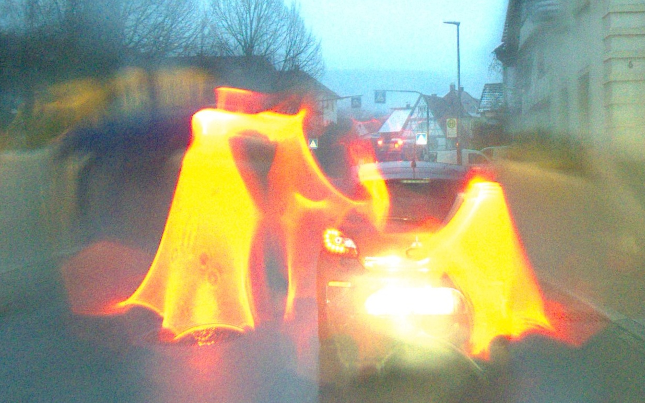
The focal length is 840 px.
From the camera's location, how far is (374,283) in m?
6.37

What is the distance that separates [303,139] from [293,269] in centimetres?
6423

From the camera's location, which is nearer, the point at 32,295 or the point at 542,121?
the point at 32,295

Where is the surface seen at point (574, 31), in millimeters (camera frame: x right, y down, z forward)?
(5490, -3534, 17858)

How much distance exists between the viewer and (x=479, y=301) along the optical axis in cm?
627

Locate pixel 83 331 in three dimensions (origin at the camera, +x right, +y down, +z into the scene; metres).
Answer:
(-2.11, 1.09, 7.77)

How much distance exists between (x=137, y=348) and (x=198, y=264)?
22.9ft

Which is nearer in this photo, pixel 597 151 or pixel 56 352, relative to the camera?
pixel 56 352

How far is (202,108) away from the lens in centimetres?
3567

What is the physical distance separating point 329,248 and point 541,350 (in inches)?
70.9

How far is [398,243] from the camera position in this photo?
6378 mm

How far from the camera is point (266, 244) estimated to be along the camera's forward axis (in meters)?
14.4

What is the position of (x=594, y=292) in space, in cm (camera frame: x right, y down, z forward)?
(306, 98, 931)

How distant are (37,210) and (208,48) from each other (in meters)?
13.5

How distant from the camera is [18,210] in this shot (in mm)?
22908

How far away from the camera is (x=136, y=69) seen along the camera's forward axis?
27.3 m

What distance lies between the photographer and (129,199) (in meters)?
15.1

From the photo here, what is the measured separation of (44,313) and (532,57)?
21.5 m

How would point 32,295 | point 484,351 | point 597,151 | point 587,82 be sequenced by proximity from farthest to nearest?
point 587,82, point 597,151, point 32,295, point 484,351

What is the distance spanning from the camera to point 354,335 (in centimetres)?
631

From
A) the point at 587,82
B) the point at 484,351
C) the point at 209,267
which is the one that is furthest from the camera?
the point at 587,82

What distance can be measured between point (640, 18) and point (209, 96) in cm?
2033

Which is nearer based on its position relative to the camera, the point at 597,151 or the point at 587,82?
the point at 597,151
